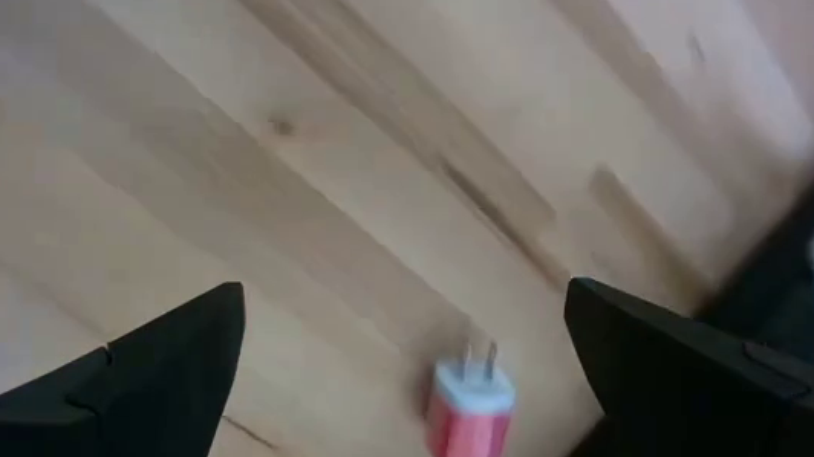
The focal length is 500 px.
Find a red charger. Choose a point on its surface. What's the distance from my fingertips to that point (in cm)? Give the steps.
Where the fingertips would meet: at (420, 308), depth ~ 10.9 cm
Red charger: at (472, 399), depth ~ 19.4 cm
Ahead = object depth - fingertip depth = 19.4 - 10.9 = 8.5 cm
Right of the fingertips ~ 2.8 cm
Down from the fingertips ~ 5.0 cm
Distance = sqrt(ahead**2 + right**2 + down**2) = sqrt(8.5**2 + 2.8**2 + 5.0**2) = 10.3 cm
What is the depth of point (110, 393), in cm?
6.1
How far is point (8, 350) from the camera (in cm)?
17.7
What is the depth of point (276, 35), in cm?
17.1
